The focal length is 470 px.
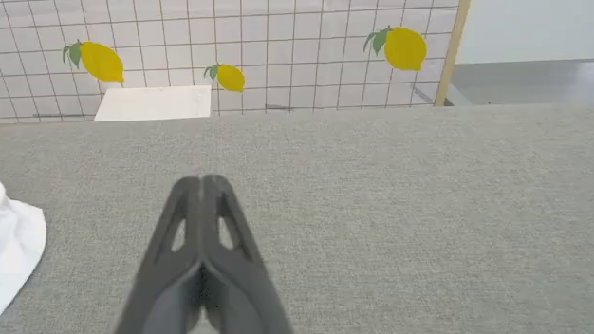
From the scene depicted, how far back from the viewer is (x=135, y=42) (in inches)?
33.26

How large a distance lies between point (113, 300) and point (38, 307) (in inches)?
1.70

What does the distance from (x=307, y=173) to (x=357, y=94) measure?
0.67 metres

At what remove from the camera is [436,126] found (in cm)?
42.4

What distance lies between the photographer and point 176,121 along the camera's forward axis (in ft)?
1.36

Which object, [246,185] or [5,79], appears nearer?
[246,185]

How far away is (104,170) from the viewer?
34.3 cm

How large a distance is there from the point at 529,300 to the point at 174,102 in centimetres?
71.9

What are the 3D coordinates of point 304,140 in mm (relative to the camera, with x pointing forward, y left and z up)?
(391, -5, 22)

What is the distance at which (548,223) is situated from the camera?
0.32 m

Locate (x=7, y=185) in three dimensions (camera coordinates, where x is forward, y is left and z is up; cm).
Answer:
(32.2, 22.3, -1.5)

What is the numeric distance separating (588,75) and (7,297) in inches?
54.69

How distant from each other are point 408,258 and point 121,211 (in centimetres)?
18.3

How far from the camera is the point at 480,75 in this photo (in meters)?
1.24

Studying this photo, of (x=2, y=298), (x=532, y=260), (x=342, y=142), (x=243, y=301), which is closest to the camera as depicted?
(x=243, y=301)

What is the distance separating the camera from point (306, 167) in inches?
14.07

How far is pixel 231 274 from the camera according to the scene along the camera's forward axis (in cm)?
7.8

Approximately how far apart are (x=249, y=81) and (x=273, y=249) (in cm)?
69.3

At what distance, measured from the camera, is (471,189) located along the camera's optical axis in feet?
1.14

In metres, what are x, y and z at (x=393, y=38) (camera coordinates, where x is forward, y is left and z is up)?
(0.931, -0.175, 0.243)

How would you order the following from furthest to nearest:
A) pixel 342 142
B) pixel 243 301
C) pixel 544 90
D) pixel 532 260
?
pixel 544 90, pixel 342 142, pixel 532 260, pixel 243 301

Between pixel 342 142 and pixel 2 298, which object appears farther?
pixel 342 142
